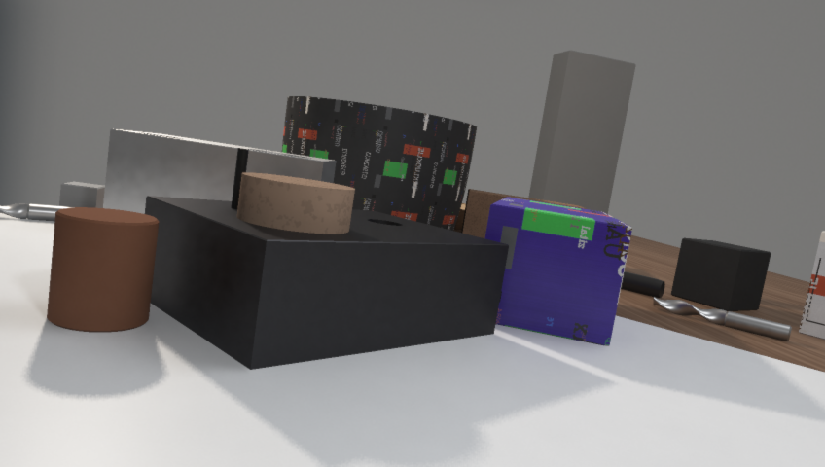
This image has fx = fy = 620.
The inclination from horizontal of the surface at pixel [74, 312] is 90°.
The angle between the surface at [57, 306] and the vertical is 0°.
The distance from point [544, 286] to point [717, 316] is 0.195 m.
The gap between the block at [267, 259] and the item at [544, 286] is 0.010 m.
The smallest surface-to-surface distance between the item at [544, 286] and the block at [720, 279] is 0.121 m.
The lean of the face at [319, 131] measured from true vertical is 1°.
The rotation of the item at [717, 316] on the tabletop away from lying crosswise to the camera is 34°.
